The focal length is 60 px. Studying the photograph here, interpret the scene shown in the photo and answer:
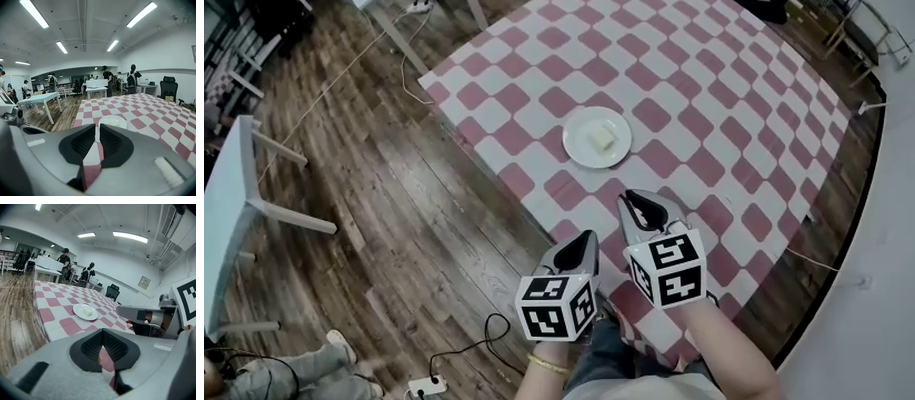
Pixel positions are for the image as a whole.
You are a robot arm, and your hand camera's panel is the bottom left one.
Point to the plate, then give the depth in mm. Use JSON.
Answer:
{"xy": [79, 312], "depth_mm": 307}

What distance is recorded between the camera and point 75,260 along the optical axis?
4.082m

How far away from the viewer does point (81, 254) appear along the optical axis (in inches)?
147.94

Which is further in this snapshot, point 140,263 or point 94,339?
point 140,263

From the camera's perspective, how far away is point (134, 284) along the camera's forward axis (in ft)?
8.037

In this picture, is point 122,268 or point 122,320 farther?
point 122,268

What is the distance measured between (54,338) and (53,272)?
1.411m

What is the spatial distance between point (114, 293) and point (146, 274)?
6.557ft

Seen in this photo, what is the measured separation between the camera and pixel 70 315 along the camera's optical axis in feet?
0.845

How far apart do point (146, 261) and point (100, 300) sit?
130.13 inches

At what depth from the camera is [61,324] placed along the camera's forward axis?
0.197m

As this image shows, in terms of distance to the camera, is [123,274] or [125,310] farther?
[123,274]

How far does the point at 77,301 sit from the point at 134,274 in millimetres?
3102

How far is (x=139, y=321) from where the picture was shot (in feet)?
0.309

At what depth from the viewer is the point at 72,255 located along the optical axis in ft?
12.534

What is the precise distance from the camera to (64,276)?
3994mm

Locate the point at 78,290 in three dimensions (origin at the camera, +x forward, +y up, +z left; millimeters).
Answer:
(639, 125, 226)

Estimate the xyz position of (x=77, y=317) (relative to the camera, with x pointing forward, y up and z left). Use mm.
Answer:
(278, -76, 101)
